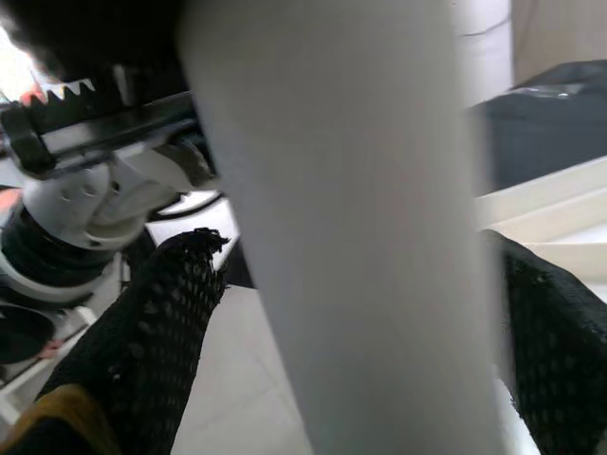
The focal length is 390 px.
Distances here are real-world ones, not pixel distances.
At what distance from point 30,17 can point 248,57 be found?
4.7cm

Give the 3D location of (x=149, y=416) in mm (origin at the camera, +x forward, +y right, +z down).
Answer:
(63, -25, 31)

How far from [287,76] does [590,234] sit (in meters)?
0.371

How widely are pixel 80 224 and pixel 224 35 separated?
162 mm

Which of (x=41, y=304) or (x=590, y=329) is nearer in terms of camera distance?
(x=590, y=329)

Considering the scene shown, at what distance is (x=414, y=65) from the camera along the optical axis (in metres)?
0.062

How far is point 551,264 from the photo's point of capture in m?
0.075

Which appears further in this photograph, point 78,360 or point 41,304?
point 41,304

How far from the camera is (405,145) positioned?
63mm

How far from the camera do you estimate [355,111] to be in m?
0.061

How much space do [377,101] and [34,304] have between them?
0.252 m

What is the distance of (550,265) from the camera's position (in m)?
0.075

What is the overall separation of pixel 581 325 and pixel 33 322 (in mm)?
281

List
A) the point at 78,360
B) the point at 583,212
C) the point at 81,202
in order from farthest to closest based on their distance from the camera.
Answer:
1. the point at 583,212
2. the point at 81,202
3. the point at 78,360

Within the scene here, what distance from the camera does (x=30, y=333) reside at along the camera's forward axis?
0.241 meters

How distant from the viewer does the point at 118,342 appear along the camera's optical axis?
0.197 feet

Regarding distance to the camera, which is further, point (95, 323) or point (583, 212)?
point (583, 212)

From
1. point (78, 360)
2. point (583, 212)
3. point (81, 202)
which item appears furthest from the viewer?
point (583, 212)

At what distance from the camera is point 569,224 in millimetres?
342

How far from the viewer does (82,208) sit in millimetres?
182

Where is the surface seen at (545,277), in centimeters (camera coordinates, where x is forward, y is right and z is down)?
(7.0, 4.4, 0.9)

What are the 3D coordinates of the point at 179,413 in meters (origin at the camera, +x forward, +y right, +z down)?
(0.071, -0.023, 0.035)
